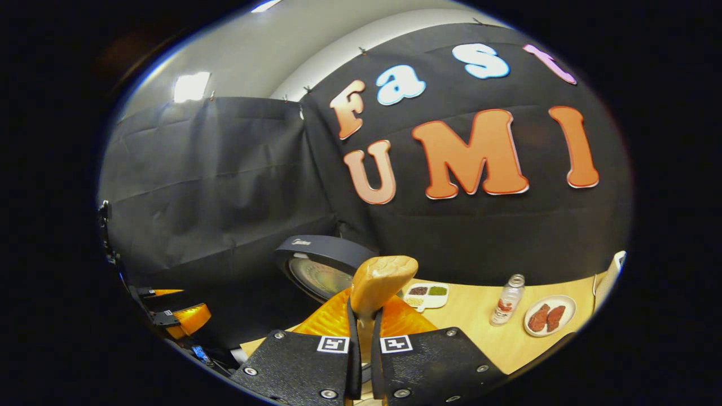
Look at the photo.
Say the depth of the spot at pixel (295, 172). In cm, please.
100.1 cm
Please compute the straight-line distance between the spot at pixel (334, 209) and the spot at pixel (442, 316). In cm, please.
86.8 cm
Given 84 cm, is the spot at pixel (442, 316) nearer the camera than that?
yes
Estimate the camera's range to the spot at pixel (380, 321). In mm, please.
86 mm
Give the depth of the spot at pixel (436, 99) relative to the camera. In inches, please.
19.8 in
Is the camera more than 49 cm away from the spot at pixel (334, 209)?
yes
